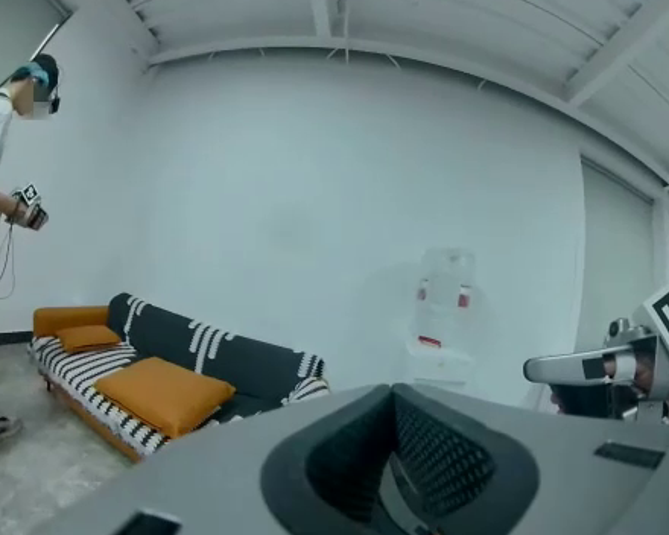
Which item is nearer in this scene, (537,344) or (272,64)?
(537,344)

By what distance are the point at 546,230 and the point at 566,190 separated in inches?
16.28

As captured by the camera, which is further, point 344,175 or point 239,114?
point 239,114

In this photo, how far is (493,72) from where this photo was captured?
1019 millimetres

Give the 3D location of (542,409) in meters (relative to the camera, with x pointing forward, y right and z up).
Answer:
(0.926, 1.242, -0.925)

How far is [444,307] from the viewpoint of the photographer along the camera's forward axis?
35.07 inches

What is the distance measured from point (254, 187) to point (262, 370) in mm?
1031

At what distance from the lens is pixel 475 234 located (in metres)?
1.141

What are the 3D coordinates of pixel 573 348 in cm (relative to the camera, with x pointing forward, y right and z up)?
(97.3, 157.0, -57.8)

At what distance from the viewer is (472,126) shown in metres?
1.193

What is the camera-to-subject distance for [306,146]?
133.0 centimetres

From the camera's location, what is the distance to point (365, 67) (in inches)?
52.82

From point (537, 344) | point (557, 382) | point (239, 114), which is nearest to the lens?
point (557, 382)

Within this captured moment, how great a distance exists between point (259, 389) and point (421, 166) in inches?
60.50

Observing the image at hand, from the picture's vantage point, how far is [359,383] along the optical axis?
3.862 feet

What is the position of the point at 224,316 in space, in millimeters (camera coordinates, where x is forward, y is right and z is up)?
(1312, -648, -285)

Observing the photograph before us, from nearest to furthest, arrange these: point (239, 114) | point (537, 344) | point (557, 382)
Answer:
point (557, 382) < point (537, 344) < point (239, 114)

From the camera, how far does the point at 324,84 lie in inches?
53.75

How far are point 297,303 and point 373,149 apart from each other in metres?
0.996

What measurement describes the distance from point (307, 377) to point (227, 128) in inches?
65.31

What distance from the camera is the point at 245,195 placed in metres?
1.355

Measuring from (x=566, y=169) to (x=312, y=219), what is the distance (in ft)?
6.125

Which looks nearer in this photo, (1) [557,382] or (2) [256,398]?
(1) [557,382]
